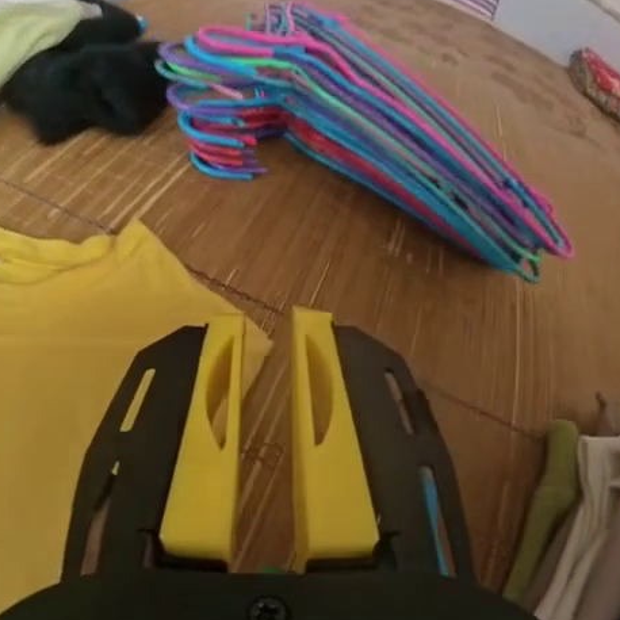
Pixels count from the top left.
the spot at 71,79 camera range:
32.7 centimeters
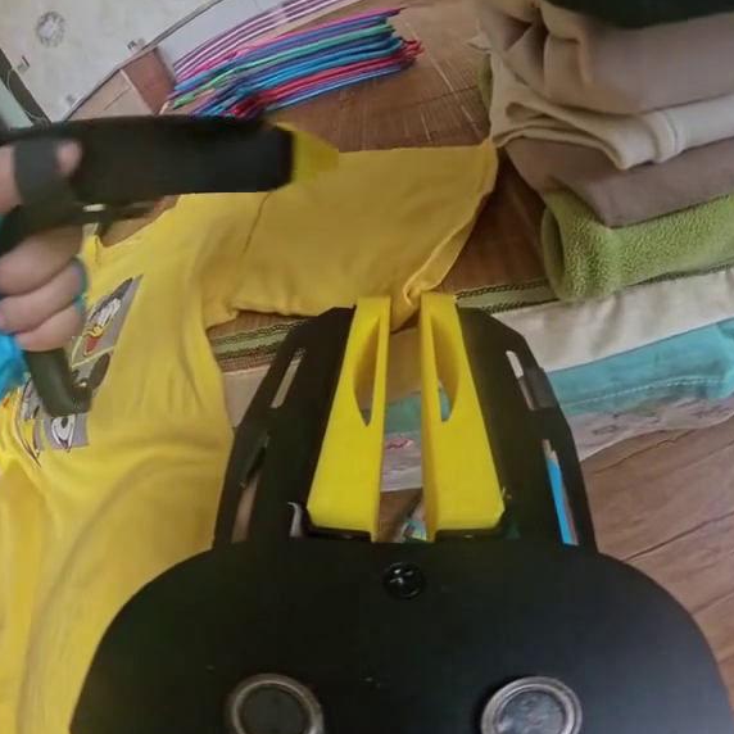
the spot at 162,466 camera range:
24.4 centimeters
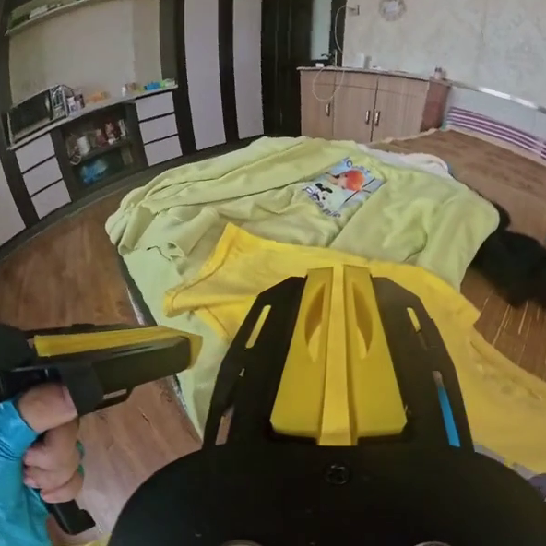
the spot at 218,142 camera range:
315.9 centimeters
